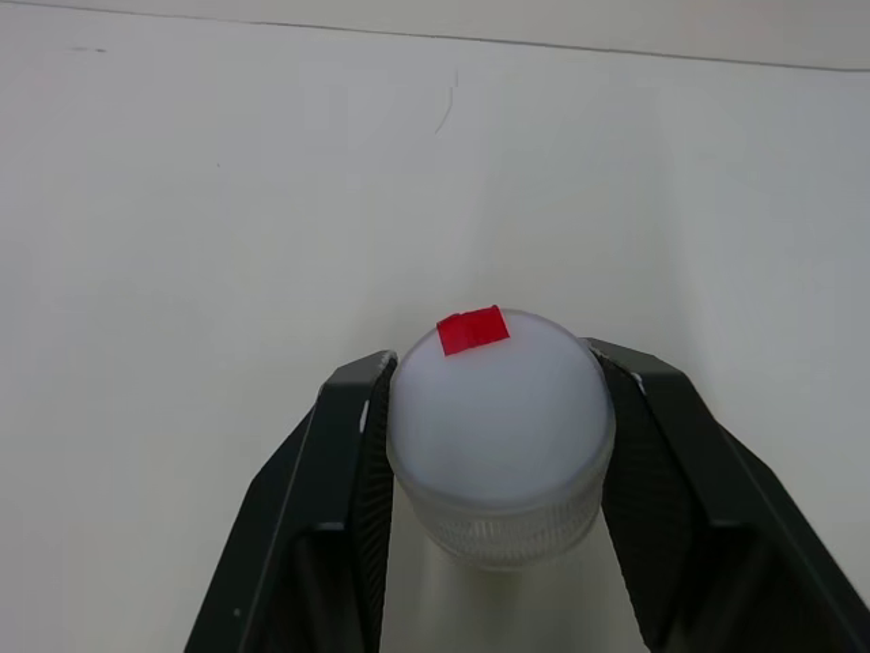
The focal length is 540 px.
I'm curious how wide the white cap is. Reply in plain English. Close to 34 mm.
